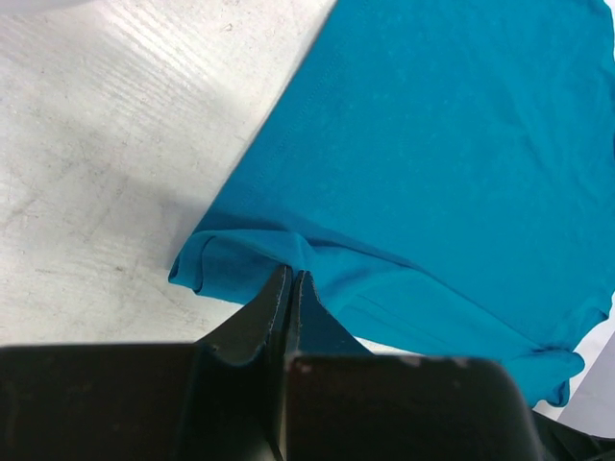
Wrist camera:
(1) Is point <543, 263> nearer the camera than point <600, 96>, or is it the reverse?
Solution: point <600, 96>
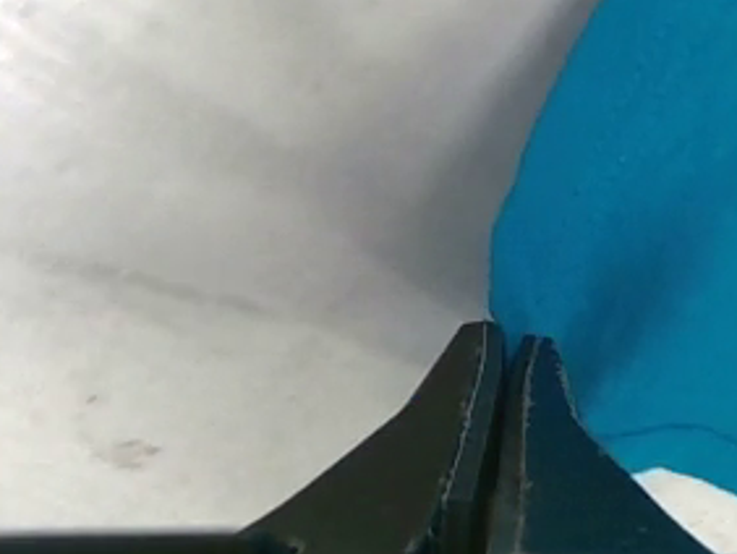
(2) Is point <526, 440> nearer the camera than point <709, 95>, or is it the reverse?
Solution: point <526, 440>
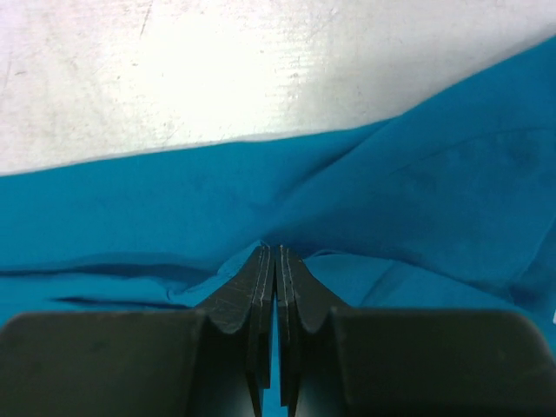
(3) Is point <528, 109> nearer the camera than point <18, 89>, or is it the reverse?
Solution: point <528, 109>
